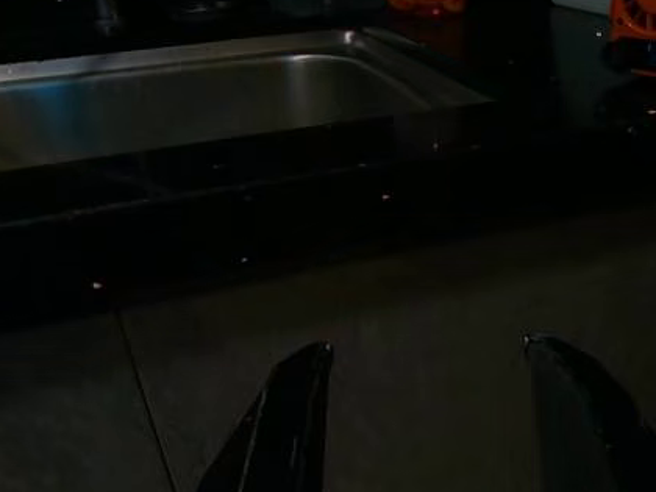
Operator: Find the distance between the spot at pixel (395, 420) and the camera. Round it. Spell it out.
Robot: forty-four centimetres
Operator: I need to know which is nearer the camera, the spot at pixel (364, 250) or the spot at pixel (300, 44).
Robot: the spot at pixel (364, 250)
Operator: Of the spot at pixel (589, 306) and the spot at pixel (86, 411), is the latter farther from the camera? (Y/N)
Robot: N
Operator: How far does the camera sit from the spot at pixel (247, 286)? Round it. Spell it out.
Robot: thirty-five centimetres
